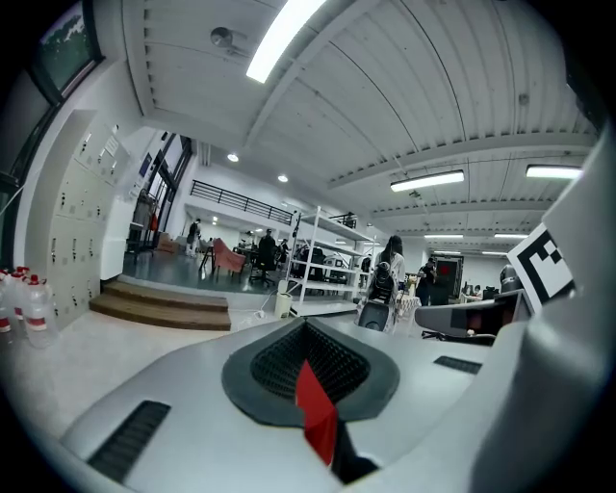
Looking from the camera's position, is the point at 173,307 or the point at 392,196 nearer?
the point at 173,307

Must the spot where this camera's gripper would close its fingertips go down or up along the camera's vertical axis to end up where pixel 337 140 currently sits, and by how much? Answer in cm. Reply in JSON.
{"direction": "up", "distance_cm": 167.5}

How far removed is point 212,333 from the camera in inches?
53.71

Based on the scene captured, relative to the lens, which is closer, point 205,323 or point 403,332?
point 205,323

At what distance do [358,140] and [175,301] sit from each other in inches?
129.90

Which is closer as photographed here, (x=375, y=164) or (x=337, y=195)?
(x=375, y=164)

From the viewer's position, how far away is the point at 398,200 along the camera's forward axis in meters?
3.06

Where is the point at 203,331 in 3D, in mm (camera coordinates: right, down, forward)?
(-1124, 946, 1340)

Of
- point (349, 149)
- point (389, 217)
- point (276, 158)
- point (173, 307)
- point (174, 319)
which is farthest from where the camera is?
point (389, 217)

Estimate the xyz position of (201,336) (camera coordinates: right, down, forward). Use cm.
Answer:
(-108.6, 94.9, 124.7)

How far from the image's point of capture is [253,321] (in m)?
1.95

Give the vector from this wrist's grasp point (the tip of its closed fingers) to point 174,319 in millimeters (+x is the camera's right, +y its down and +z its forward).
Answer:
(-1412, 722, 1091)

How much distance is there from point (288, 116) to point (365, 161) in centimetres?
141.5

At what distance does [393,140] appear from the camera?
152.5cm

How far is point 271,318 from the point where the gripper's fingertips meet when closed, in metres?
2.37

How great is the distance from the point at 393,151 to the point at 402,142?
0.722ft

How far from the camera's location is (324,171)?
8.897 feet

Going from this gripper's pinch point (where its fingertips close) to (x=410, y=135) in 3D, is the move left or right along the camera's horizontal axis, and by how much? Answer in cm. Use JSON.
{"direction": "right", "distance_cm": 140.4}

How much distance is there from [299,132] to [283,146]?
475 millimetres

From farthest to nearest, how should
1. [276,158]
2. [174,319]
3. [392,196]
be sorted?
[392,196]
[276,158]
[174,319]

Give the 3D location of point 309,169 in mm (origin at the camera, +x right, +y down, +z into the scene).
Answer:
(153, -1622, 2745)

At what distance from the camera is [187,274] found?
237.4 cm

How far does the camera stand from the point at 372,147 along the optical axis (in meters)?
1.78

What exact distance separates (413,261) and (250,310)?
5.42m

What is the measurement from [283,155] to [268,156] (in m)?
0.30

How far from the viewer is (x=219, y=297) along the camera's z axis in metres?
2.05

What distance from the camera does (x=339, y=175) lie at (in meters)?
2.73
